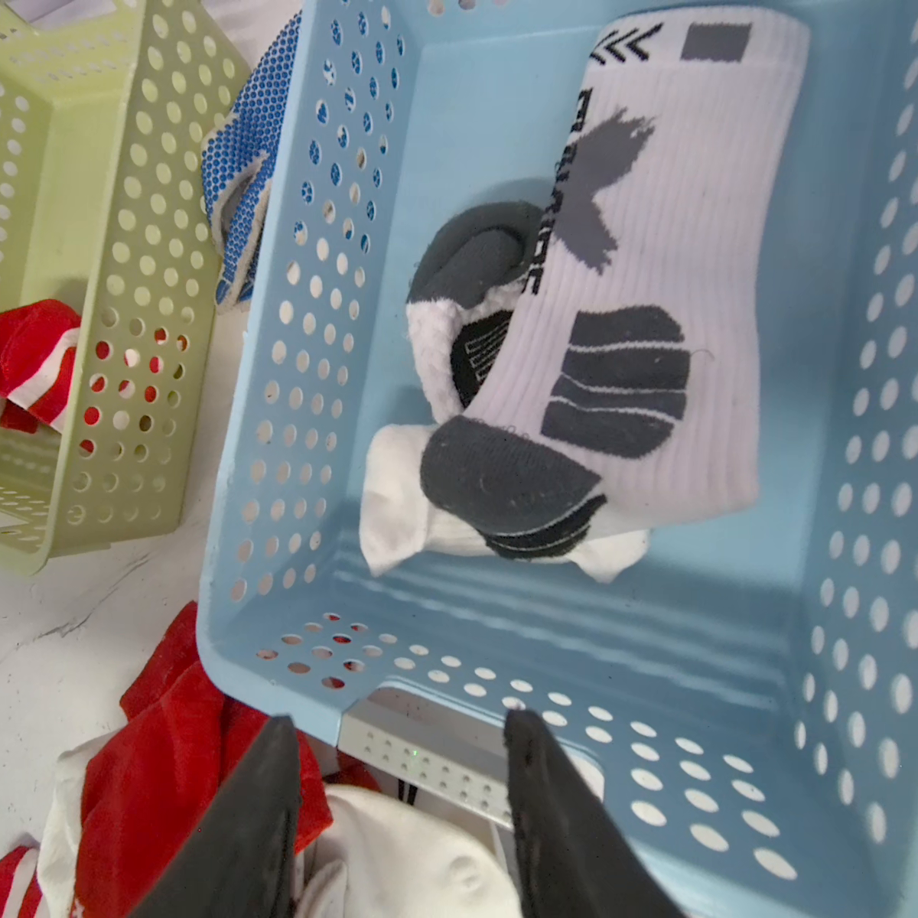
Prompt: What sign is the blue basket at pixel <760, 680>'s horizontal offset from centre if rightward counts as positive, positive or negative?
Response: Positive.

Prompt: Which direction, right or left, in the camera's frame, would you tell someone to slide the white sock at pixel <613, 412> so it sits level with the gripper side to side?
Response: Left.

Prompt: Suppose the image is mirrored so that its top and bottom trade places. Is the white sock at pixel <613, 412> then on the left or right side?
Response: Right.

